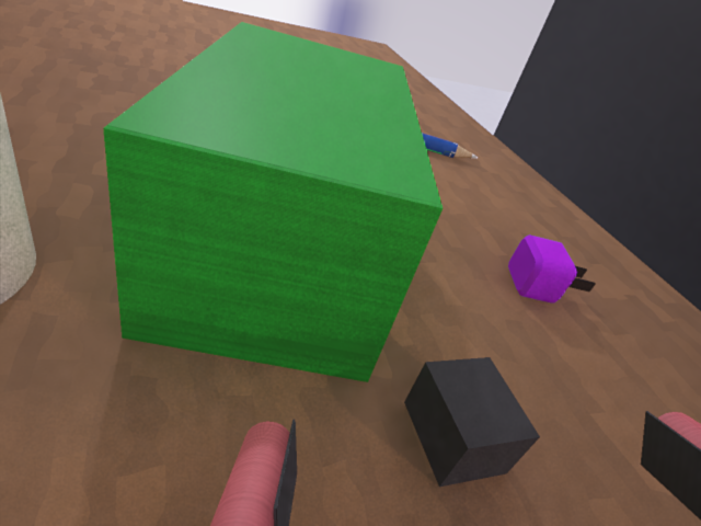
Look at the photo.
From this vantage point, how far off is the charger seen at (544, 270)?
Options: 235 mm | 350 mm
235 mm
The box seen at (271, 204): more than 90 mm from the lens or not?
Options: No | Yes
Yes
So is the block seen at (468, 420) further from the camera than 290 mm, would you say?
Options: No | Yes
No
